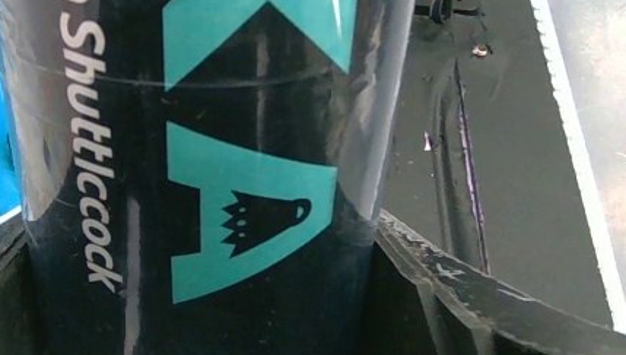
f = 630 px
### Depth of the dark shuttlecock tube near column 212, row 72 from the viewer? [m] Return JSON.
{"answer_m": 0.07}

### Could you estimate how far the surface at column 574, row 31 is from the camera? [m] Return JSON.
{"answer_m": 0.42}

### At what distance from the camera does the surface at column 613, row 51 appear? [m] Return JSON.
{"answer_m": 0.42}

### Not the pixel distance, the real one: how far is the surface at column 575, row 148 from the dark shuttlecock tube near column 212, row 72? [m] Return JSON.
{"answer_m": 0.34}

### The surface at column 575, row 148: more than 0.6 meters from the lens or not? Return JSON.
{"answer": false}

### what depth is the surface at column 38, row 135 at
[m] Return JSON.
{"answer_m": 0.08}

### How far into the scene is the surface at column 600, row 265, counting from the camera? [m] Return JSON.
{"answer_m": 0.34}

